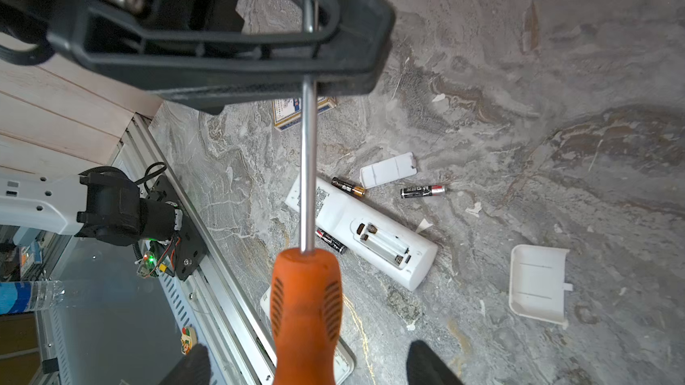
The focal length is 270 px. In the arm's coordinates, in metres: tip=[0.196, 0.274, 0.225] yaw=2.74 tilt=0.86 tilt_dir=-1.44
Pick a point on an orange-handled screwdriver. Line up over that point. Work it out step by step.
Orange-handled screwdriver: pixel (304, 323)
Where the gripper would land: (302, 358)
Error right in the picture ~ 0.011 m
Error up in the picture ~ 0.015 m
Picture right, in the arm's axes = (cos(yaw), sin(yaw)) = (cos(2.74), sin(2.74)) = (-0.920, 0.391)
Picture up, in the arm's axes = (-sin(yaw), cos(yaw)) = (-0.391, -0.920)
Move = error right * picture right + error up * picture up = 0.011 * (-0.920, 0.391) + 0.015 * (-0.391, -0.920) = (-0.016, -0.009) m
Goal = tip + move = (0.196, 0.274) + (-0.016, -0.009) = (0.180, 0.265) m
Length of the move = sqrt((-0.016)**2 + (-0.009)**2) = 0.018 m
Lined up to begin with (within 0.02 m)? 0.018 < 0.02, so yes
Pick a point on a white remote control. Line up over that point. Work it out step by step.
White remote control: pixel (363, 226)
Where the gripper would land: (302, 358)
Error right in the picture ~ -0.038 m, ignoring height (the point only appears right of the landing spot because of the viewpoint)
Error up in the picture ~ 0.074 m
Picture right, in the arm's axes = (cos(yaw), sin(yaw)) = (cos(2.74), sin(2.74)) = (-0.920, 0.391)
Picture up, in the arm's axes = (-sin(yaw), cos(yaw)) = (-0.391, -0.920)
Move = error right * picture right + error up * picture up = -0.038 * (-0.920, 0.391) + 0.074 * (-0.391, -0.920) = (0.006, -0.083) m
Goal = tip + move = (0.196, 0.274) + (0.006, -0.083) = (0.202, 0.191) m
Length of the move = sqrt(0.006**2 + (-0.083)**2) = 0.083 m
Lined up to begin with (within 0.02 m)? 0.083 >= 0.02, so no
